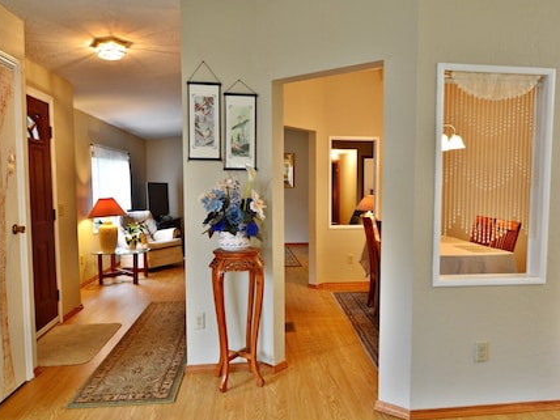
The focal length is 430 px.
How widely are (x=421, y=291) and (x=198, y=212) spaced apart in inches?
65.1

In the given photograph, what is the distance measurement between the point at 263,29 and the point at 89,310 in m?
3.59

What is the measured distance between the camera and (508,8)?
2309 mm

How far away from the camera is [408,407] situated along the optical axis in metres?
2.40

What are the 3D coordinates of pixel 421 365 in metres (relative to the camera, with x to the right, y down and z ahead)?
(0.83, 0.91, 2.40)

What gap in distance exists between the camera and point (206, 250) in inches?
125

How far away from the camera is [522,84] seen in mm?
2375

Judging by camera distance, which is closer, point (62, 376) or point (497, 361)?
point (497, 361)

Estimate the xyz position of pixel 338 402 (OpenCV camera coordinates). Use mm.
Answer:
(370, 1212, 2628)

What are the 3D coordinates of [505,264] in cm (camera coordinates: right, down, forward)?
(169, 41, 302)

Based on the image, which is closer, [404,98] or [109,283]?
[404,98]

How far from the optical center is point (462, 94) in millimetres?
2416

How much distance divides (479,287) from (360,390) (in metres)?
1.05

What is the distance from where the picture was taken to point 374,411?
249 cm

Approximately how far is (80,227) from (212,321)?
3683mm

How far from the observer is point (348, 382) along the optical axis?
9.50 feet

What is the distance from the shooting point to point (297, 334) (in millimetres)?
3906

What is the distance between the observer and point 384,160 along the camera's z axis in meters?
2.48

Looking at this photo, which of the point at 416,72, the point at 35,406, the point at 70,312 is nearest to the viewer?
the point at 416,72

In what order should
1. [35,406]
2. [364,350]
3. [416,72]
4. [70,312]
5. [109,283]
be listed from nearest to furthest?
[416,72]
[35,406]
[364,350]
[70,312]
[109,283]

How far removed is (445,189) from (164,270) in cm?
569

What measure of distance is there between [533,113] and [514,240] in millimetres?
1029

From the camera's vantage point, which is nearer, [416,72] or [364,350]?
[416,72]
